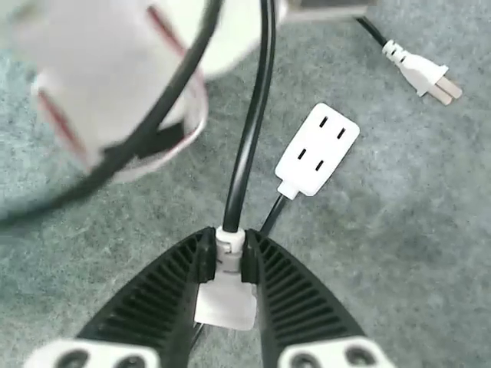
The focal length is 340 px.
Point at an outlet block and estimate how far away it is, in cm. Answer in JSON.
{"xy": [316, 149], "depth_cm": 19.9}
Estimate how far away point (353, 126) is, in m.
0.198
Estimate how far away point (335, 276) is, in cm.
21.4
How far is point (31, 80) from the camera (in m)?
0.220
